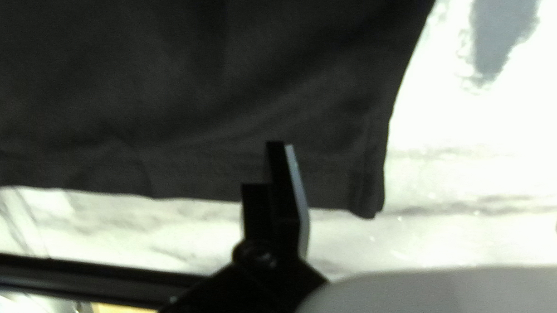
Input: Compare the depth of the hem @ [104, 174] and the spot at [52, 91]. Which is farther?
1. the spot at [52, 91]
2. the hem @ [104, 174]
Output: 2
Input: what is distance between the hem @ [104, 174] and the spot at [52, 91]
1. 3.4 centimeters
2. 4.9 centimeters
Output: 2
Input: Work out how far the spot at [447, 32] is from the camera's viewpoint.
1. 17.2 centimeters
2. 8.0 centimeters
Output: 1
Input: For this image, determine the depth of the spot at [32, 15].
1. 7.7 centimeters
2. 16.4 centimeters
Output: 2
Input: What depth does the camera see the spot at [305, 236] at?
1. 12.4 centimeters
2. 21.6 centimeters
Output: 1
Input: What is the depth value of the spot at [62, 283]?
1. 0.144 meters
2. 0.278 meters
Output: 2
